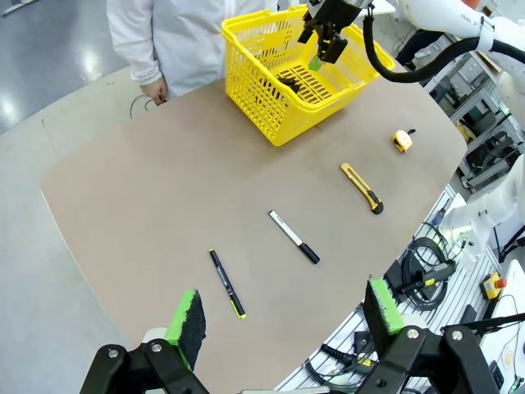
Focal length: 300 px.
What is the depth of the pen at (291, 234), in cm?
58.7
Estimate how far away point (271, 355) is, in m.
0.481
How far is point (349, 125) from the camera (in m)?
0.743
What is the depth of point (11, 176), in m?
1.213
